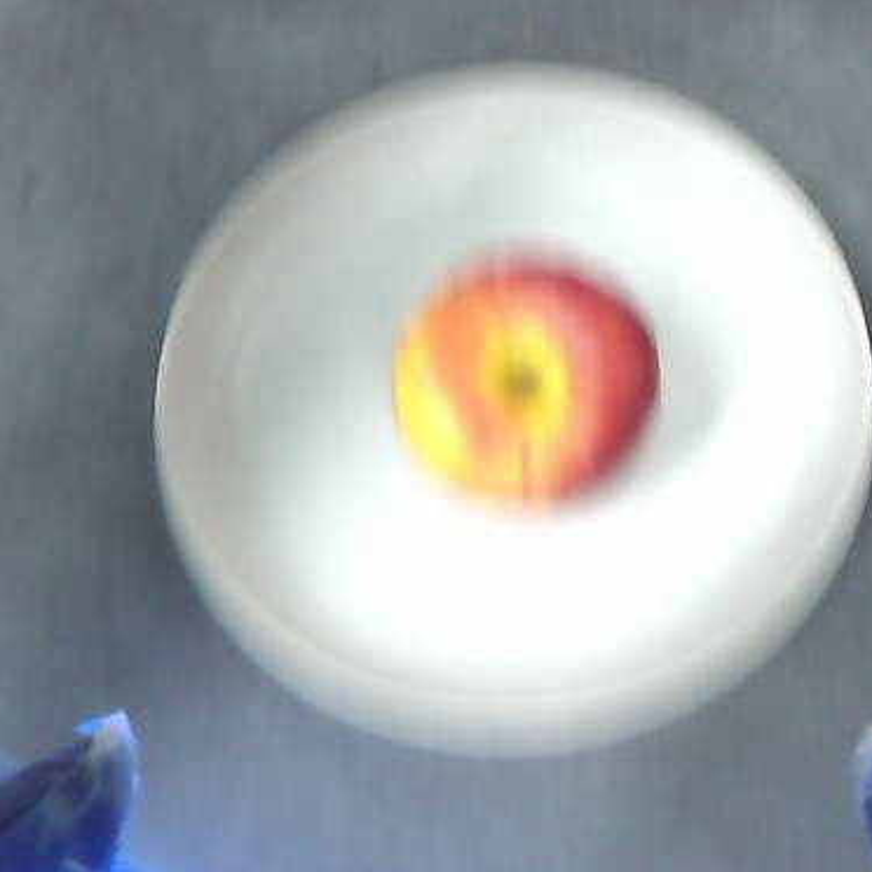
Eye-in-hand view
Please report the distance between the fingertips and the apple. about 14.1cm
